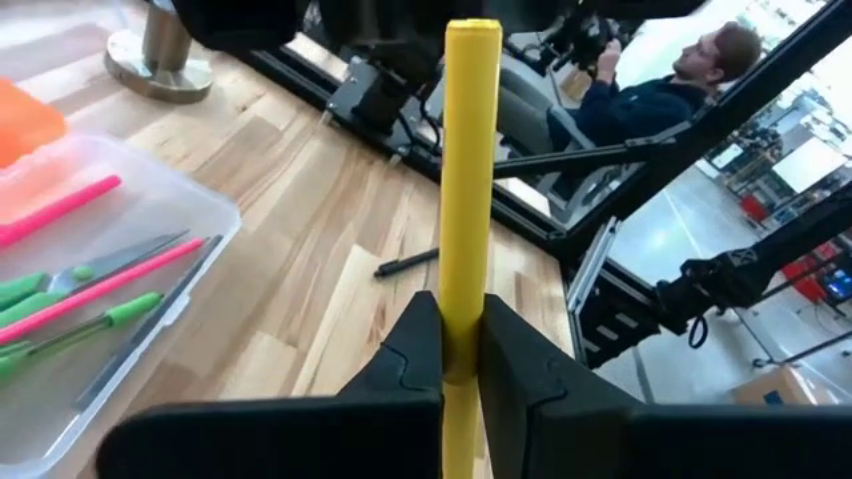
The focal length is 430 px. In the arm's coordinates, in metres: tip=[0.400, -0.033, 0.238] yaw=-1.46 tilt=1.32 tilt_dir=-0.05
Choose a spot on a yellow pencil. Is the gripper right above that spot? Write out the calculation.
Yellow pencil: at (471, 173)
Going straight down, the gripper lands: below the image
Error right in the image: about -0.025 m
Error up in the image: about -0.004 m
Image right, in the arm's axes = (cos(yaw), sin(yaw)) = (cos(-1.46), sin(-1.46)) = (0.111, -0.994)
Image up, in the arm's axes = (-sin(yaw), cos(yaw)) = (0.994, 0.111)
Move = error right * image right + error up * image up = -0.025 * (0.111, -0.994) + (-0.004) * (0.994, 0.111) = (-0.007, 0.024) m
New position = tip + move = (0.400, -0.033) + (-0.007, 0.024) = (0.393, -0.009) m
Distance to move = sqrt((-0.007)^2 + 0.024^2) = 0.025 m
Lined up (within 0.02 m)? 0.025 >= 0.02, so no
